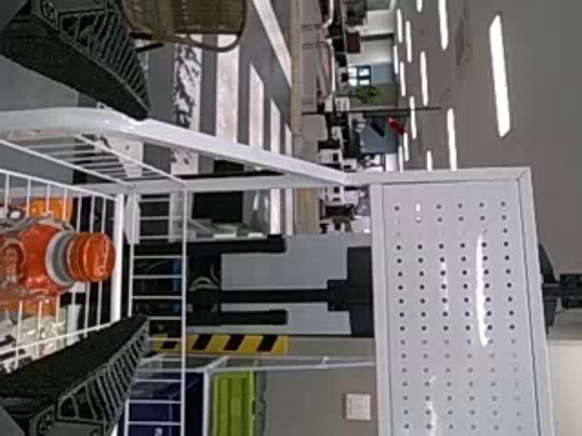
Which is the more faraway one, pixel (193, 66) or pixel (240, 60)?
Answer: pixel (240, 60)
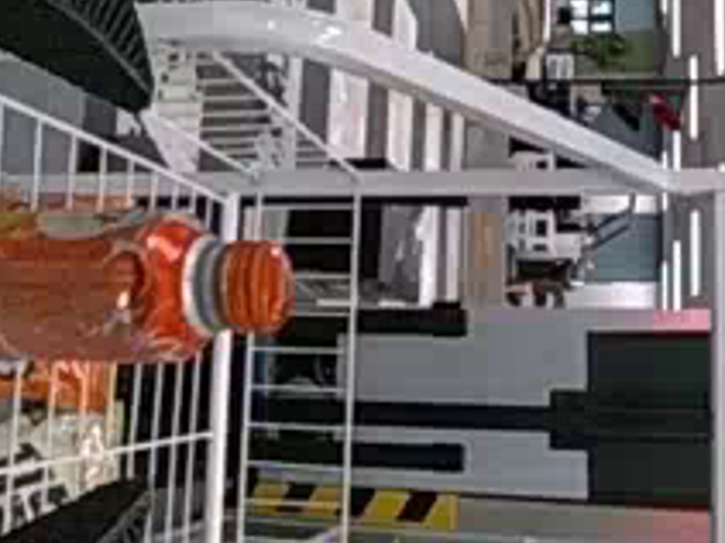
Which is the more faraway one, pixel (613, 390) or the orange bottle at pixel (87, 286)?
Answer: pixel (613, 390)
